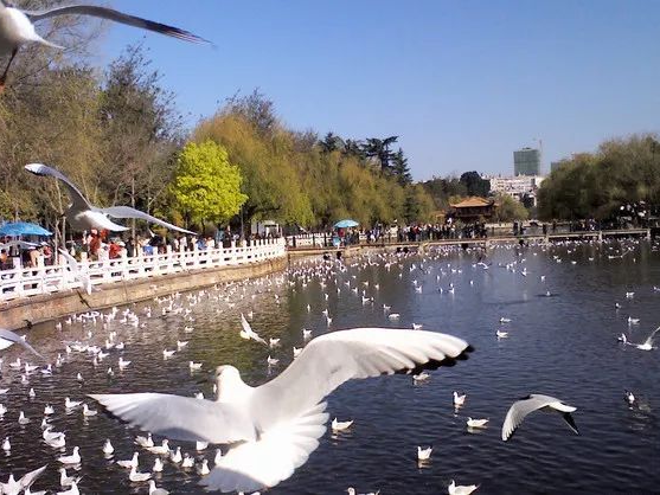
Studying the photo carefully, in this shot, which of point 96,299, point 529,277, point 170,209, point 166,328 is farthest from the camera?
point 170,209

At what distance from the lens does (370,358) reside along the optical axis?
374 centimetres

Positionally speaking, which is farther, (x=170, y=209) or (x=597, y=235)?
(x=597, y=235)

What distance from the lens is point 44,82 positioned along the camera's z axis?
2182 cm

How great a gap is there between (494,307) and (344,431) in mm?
11877

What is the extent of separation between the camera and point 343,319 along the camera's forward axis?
20.2 metres

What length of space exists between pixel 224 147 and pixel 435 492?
38074 mm

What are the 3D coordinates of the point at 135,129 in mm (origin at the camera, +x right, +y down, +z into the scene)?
(-9488, -5756, 38068)

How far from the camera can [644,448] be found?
888 cm

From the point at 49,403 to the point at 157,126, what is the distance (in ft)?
102

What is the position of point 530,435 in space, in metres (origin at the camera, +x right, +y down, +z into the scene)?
(2.41, 2.26, 9.45)

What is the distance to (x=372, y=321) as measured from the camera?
1959 centimetres

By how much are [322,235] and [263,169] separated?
721 inches

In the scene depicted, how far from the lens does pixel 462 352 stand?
137 inches

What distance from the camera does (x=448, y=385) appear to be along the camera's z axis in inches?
467

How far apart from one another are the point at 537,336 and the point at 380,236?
181 ft

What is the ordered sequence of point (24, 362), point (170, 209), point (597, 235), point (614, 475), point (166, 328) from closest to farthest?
point (614, 475) < point (24, 362) < point (166, 328) < point (170, 209) < point (597, 235)

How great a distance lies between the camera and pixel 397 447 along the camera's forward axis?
9261 mm

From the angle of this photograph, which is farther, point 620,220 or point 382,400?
point 620,220

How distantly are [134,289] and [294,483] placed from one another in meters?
18.0

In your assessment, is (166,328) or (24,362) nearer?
(24,362)

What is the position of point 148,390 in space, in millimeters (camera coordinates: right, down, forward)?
(-2863, 2254, 12316)

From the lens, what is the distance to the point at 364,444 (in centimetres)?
939
